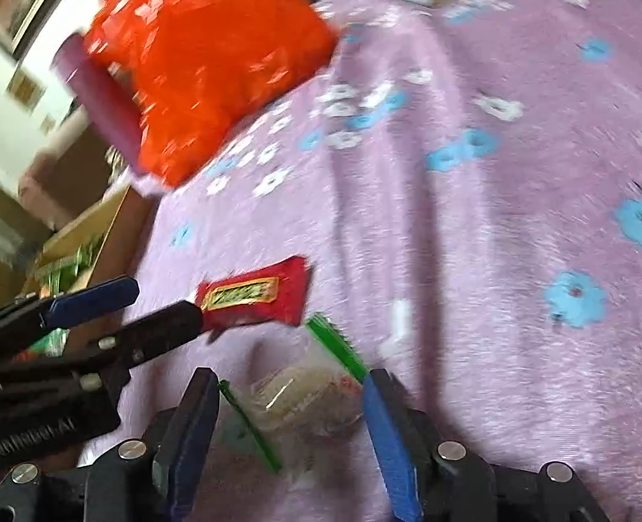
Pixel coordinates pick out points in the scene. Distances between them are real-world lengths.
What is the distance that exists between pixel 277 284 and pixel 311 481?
3.69 inches

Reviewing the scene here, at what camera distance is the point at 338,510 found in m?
0.107

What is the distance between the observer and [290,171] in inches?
9.98

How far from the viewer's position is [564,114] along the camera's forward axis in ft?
0.495

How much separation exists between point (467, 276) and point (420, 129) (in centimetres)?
10.3

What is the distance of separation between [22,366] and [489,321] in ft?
0.559

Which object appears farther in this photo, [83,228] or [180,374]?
[83,228]

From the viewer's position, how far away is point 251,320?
0.185 meters

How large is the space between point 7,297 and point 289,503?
3.410m

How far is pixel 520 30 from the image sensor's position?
0.682ft

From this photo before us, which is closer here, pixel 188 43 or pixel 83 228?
pixel 188 43

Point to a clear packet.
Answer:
(304, 399)

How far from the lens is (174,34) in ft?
0.948

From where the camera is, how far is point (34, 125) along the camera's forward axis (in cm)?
200.1

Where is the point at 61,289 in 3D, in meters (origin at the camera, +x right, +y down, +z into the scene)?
(-0.244, 0.025, 0.295)

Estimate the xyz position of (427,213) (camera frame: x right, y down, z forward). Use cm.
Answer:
(4.8, -2.1, 16.3)

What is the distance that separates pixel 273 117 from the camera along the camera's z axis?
0.326 metres
